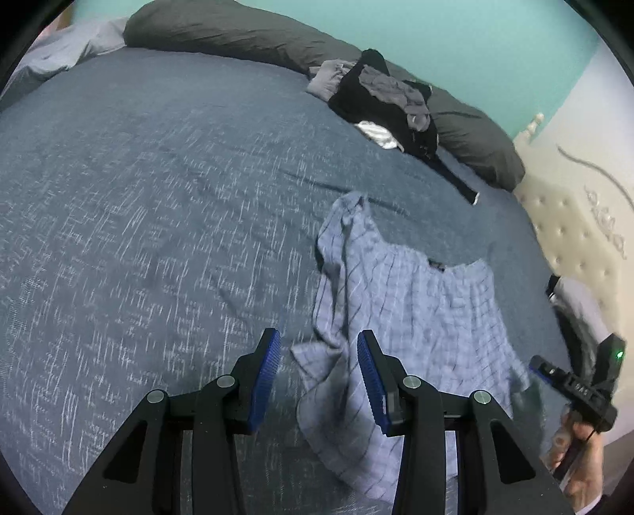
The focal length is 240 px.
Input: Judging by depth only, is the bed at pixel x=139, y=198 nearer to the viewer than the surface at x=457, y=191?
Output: yes
